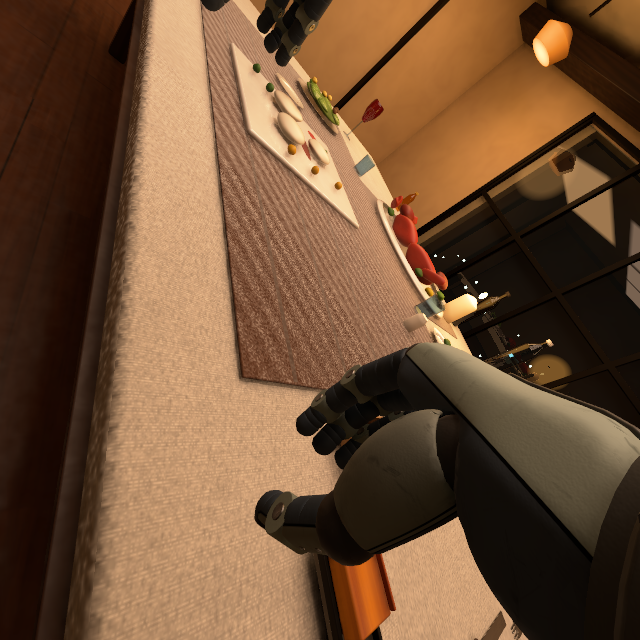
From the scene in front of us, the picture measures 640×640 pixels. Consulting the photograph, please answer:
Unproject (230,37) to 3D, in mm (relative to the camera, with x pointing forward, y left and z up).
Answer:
(1158, 330, 1042)

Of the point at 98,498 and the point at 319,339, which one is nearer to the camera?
the point at 98,498

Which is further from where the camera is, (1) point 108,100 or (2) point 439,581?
(1) point 108,100

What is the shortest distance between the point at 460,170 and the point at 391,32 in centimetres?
169.3

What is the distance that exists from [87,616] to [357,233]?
1182 mm

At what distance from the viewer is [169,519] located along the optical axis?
0.281 m

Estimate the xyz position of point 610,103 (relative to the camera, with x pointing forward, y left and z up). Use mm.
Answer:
(3012, -2788, 2078)

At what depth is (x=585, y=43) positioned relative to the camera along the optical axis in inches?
120.75

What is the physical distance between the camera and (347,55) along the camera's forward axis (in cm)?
355.8

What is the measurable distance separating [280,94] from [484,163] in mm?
3575

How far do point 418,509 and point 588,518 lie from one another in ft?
0.110

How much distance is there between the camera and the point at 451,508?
7.0 cm

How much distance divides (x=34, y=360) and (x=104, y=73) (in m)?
1.744

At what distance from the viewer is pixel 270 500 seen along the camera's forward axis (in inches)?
4.64

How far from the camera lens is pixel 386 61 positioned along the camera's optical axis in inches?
142.38

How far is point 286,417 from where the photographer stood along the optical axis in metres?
0.456

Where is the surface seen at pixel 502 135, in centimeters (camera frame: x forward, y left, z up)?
(372.3, -216.5, 218.9)

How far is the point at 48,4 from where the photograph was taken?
1.648 metres

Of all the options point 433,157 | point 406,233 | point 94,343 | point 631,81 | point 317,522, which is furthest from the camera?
point 433,157

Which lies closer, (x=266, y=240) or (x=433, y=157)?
(x=266, y=240)

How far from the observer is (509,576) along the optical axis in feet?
0.171

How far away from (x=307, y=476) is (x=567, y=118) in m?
4.563

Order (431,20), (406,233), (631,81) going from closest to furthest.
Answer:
1. (406,233)
2. (631,81)
3. (431,20)
